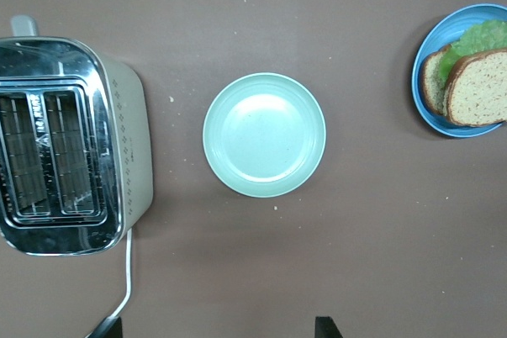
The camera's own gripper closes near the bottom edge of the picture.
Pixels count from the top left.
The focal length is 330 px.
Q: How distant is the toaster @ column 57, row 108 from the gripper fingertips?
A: 33.7 cm
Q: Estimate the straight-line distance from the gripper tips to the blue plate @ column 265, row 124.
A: 41.8 cm
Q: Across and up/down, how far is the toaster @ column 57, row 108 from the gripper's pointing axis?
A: left 20.2 cm, up 14.9 cm
